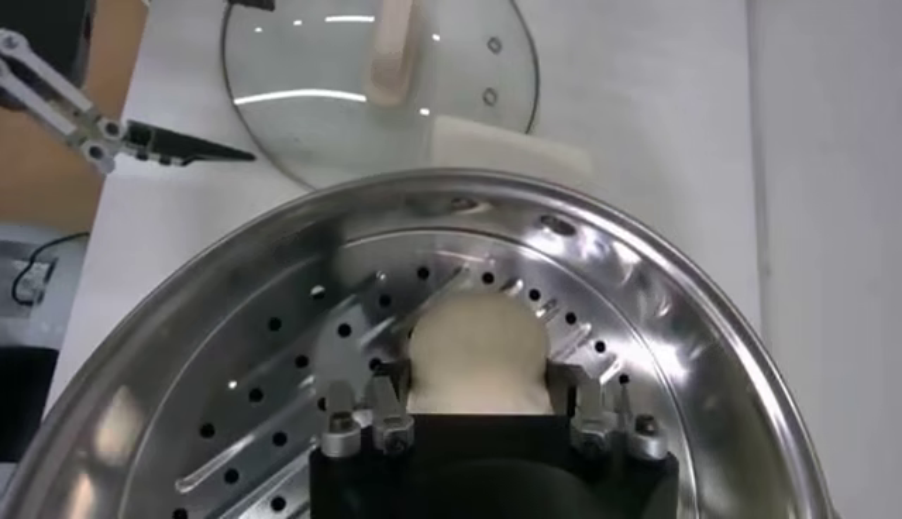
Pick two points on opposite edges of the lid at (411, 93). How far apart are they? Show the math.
Real size ≈ 26.8 cm
Edge pixels: (231, 93), (537, 93)
Size in pixels = 537 - 231 = 306 px
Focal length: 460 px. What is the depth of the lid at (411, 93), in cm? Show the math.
Distance from the camera = focal length · real size / size in pixels = 460 · 26.8 / 306 = 40.3 cm
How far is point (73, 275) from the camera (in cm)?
79.9
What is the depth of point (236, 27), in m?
0.39
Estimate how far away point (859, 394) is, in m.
0.44
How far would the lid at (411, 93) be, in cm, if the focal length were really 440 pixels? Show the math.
Distance from the camera = focal length · real size / size in pixels = 440 · 26.8 / 306 = 38.5 cm
